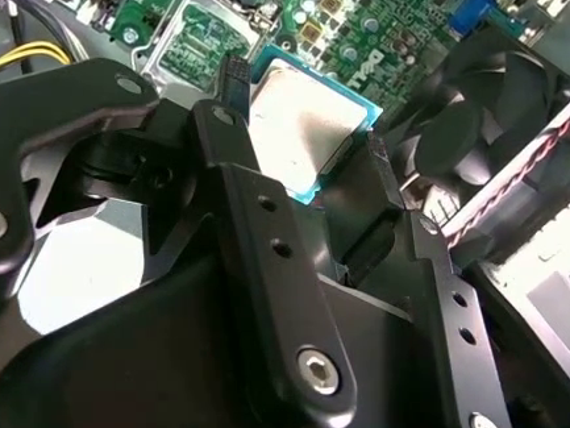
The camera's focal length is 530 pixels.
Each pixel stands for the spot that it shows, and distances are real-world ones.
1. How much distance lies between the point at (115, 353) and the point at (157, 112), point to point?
Somewhere around 6.5 cm.
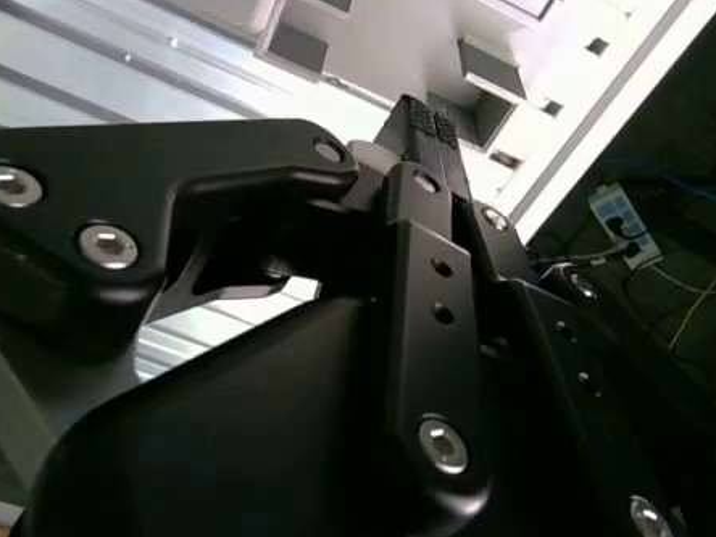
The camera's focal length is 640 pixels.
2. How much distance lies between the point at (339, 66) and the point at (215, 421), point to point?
Somewhere around 29.6 cm.
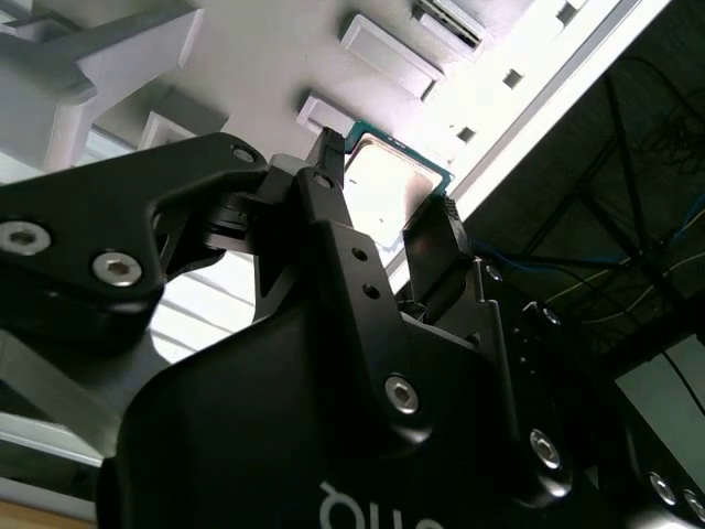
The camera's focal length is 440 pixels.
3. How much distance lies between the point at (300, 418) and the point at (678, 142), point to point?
Somewhere around 141.6 cm.
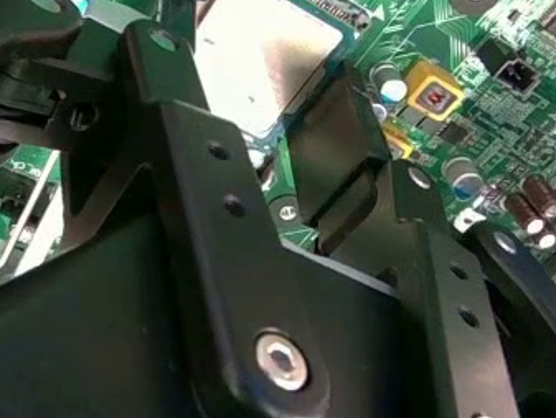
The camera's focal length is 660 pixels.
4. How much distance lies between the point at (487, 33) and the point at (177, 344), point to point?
Somewhere around 11.6 cm.
